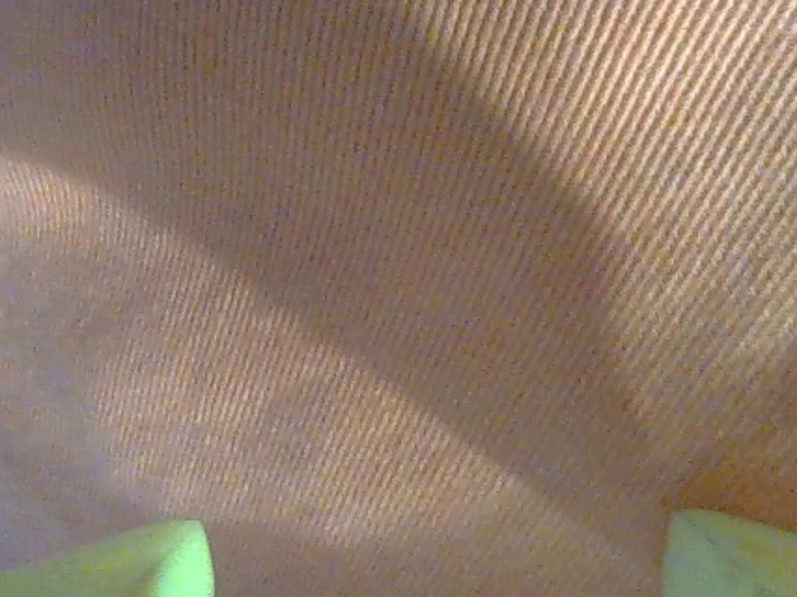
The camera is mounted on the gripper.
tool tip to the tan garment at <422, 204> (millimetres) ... 44
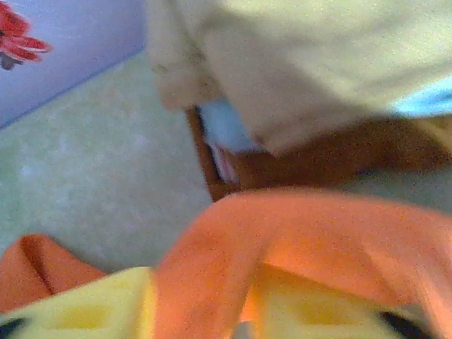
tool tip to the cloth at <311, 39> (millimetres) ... 131
